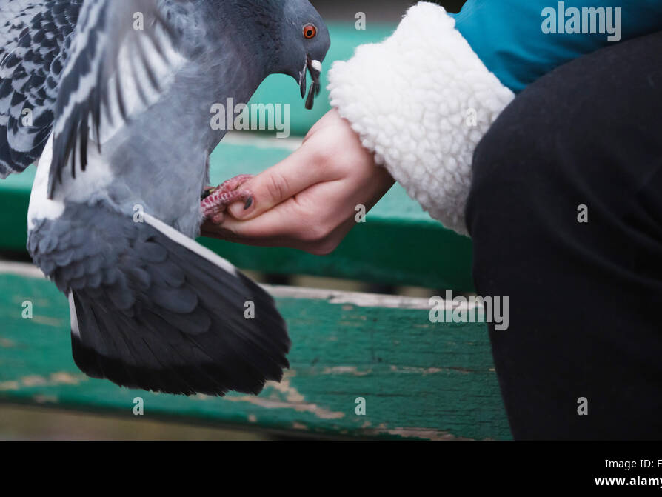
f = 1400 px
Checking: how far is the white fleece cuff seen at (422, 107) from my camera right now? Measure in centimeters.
Approx. 82.9 centimeters
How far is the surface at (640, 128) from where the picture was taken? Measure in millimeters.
Approx. 747 millimeters
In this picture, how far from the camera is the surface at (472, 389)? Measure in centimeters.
Approx. 97.6 centimeters
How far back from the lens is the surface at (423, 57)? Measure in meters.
Approx. 0.836 meters
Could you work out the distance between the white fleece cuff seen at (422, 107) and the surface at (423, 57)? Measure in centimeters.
Approx. 3.1 centimeters
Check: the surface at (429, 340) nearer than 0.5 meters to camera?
No
